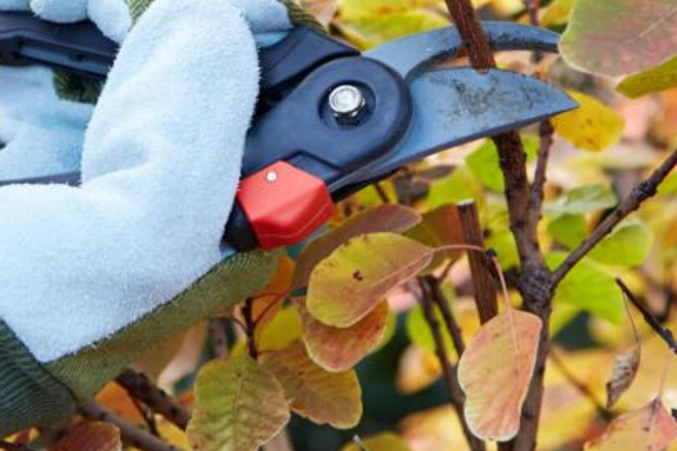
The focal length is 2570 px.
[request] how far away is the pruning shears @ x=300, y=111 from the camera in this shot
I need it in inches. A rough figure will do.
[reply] About 31in from the camera.
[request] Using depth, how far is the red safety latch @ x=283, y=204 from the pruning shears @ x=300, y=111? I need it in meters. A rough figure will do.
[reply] ~0.04m
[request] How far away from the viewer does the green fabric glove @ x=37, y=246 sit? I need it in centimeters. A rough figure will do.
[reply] That's 75cm.
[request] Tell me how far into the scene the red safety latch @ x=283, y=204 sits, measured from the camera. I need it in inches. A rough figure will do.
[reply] Close to 30in.
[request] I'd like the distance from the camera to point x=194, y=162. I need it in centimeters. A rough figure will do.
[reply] I'd estimate 75cm.
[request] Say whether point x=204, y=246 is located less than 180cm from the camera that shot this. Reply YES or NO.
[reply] YES
